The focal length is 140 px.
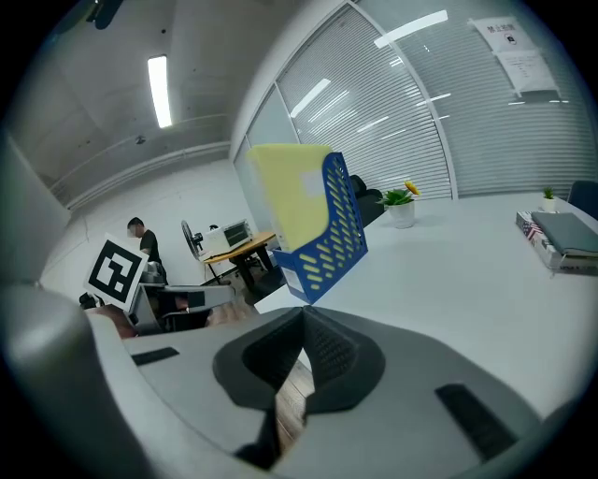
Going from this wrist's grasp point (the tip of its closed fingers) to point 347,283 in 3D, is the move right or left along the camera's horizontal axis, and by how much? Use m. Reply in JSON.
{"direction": "right", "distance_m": 0.111}

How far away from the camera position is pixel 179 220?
2418 millimetres

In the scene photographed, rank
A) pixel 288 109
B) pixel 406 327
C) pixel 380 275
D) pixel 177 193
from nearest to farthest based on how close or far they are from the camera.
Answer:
pixel 406 327 < pixel 380 275 < pixel 288 109 < pixel 177 193

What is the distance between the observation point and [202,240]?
257.2 centimetres

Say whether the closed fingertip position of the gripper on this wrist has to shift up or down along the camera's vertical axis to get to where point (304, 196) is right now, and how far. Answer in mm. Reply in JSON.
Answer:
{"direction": "up", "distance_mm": 132}

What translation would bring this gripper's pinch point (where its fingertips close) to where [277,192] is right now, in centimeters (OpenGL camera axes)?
(-3.3, 13.2, -13.0)

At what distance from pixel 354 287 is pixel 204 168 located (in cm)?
359.7

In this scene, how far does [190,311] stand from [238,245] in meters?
1.416

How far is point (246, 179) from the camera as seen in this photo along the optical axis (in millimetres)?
2581

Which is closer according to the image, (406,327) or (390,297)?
(406,327)

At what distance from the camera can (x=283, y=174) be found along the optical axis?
242 mm

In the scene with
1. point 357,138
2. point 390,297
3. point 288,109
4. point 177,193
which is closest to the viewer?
point 390,297

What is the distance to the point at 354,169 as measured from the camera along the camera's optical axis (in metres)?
0.960

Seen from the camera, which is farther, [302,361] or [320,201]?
[320,201]

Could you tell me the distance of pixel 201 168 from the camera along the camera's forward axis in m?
2.546

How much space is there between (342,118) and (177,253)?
349.0cm

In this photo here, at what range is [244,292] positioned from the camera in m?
2.019

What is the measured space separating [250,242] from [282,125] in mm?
1348

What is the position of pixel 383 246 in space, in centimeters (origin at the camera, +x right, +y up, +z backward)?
(25.3, -2.7, -39.8)

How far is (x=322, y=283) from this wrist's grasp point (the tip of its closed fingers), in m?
0.203

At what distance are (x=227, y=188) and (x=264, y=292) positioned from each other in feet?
8.909

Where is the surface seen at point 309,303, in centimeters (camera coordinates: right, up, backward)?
(1.8, -14.0, -28.2)

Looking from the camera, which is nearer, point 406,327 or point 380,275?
point 406,327

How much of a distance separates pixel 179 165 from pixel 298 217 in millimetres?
3662

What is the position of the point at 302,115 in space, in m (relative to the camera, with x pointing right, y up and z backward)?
(0.009, 1.127, -1.066)

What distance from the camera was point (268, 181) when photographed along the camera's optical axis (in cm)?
22.6

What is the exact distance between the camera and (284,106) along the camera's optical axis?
114.2 centimetres
